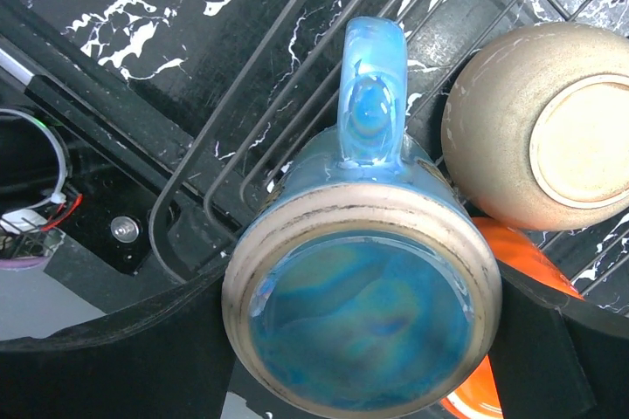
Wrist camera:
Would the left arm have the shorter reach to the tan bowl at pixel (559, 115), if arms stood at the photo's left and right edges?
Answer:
no
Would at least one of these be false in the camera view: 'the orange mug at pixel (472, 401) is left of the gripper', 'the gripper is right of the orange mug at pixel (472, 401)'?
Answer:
yes
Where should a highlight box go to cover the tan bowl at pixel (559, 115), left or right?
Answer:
right
